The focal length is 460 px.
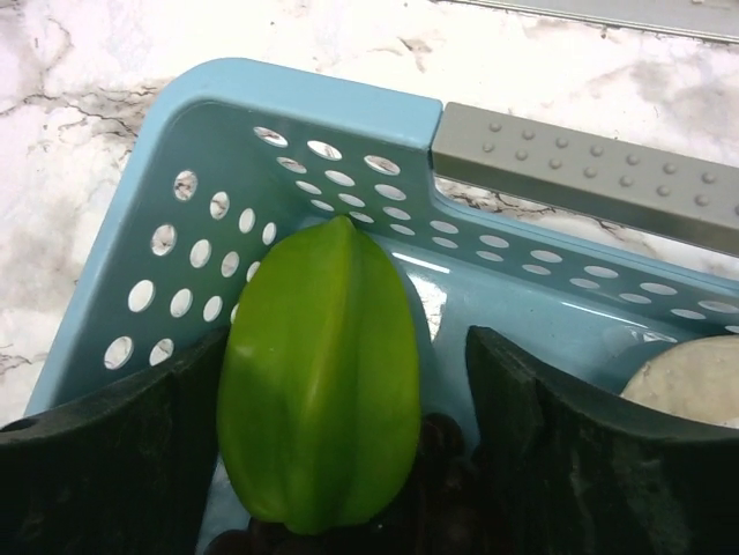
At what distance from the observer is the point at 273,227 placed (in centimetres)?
16.0

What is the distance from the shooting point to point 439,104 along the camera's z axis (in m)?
0.090

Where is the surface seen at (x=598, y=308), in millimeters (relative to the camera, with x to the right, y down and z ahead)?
(79, 10, 157)

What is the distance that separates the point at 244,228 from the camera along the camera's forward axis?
0.144 m

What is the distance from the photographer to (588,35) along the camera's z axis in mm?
173

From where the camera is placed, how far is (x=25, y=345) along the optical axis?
0.200 metres

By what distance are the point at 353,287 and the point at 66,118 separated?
0.617 feet

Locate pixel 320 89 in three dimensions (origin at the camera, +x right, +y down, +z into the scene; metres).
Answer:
(-0.011, -0.040, 0.095)

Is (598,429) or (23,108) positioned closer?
(598,429)

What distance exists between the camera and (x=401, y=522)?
126mm

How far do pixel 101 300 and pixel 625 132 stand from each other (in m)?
0.177

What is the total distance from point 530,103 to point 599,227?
0.054 meters

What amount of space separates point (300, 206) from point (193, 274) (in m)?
0.051

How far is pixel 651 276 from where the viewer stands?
11.4 centimetres

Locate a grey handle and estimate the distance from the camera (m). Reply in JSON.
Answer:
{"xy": [589, 174], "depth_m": 0.083}

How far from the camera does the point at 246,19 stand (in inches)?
8.03

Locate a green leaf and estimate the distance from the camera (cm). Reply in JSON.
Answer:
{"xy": [318, 383], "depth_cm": 10.2}

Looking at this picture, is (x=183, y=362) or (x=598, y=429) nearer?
(x=598, y=429)

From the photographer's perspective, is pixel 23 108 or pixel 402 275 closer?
pixel 402 275
